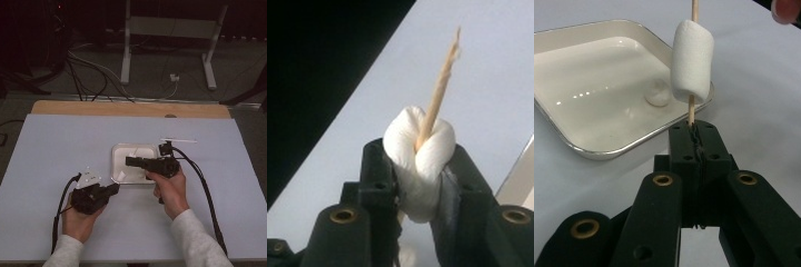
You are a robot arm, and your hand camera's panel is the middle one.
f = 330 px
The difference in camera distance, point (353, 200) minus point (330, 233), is 2 cm.
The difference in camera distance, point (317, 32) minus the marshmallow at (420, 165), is 89 cm.
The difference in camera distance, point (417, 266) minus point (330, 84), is -81 cm.
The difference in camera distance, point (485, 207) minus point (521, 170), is -13 cm.
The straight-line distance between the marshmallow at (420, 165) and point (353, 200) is 2 cm.
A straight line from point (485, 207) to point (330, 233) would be 4 cm long.
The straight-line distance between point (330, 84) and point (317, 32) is 16 cm.
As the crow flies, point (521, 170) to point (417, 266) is 10 cm.
